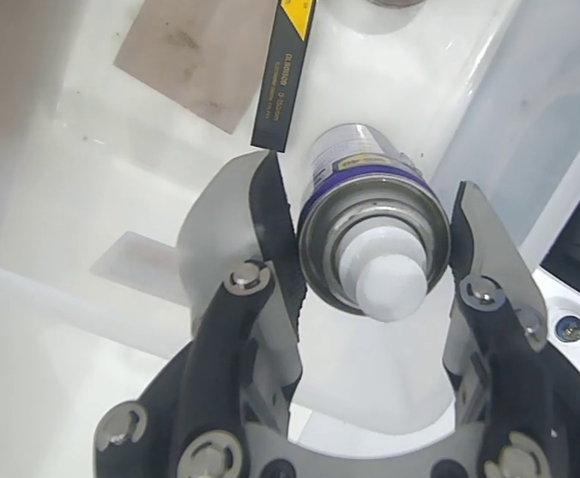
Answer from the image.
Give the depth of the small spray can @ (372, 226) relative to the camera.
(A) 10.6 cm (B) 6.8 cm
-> A
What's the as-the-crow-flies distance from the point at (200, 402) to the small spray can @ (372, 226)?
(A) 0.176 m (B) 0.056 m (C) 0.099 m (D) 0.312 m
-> B
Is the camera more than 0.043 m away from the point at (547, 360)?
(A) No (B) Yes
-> B
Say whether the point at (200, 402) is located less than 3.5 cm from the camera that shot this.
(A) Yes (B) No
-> B
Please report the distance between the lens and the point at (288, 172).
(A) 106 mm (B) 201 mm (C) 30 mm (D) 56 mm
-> B
